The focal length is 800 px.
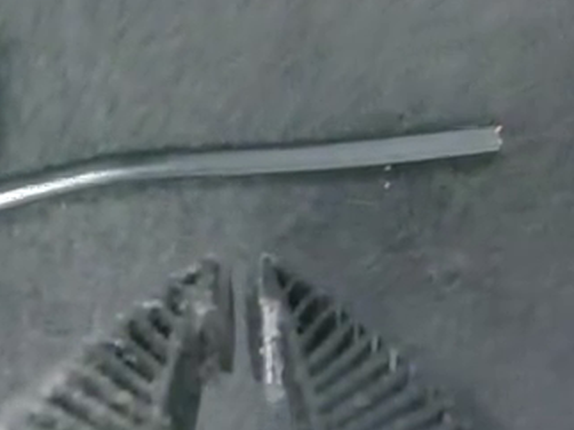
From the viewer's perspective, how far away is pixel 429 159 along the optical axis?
14.6 cm

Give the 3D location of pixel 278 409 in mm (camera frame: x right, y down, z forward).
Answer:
(-2, 35, 150)

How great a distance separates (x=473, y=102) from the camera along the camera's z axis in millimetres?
145

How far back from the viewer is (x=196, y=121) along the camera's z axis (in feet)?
0.46

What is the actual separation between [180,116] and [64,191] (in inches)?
0.91

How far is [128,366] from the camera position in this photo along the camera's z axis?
0.10 meters

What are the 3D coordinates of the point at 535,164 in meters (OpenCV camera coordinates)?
(0.046, -0.009, 0.149)

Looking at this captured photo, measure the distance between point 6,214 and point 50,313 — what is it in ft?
0.06

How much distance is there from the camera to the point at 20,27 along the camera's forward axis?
0.13 m

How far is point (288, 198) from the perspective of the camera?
14.4 cm

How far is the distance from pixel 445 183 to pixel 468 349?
0.105 feet

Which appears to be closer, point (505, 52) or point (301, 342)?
point (301, 342)

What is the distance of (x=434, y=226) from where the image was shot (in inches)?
5.84

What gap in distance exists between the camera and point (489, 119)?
0.480 ft

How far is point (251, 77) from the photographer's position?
140mm

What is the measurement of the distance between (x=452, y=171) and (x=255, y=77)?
0.131ft

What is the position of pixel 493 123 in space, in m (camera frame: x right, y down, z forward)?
(0.038, -0.017, 0.146)

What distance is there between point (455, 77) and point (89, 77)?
6.4 centimetres

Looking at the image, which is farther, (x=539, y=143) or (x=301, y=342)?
(x=539, y=143)

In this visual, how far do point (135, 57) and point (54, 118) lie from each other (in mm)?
17
